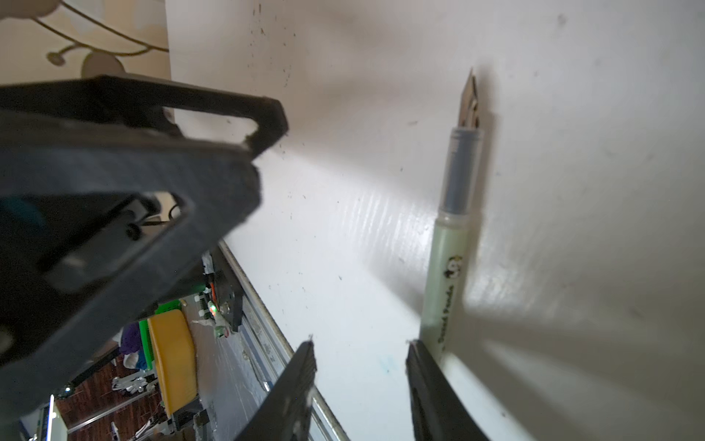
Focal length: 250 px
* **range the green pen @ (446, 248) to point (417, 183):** 2.8cm
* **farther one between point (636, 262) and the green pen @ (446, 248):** the green pen @ (446, 248)
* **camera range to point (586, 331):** 7.0cm
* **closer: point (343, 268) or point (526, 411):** point (526, 411)
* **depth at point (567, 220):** 6.9cm
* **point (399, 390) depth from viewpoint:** 12.7cm
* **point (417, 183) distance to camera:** 10.1cm
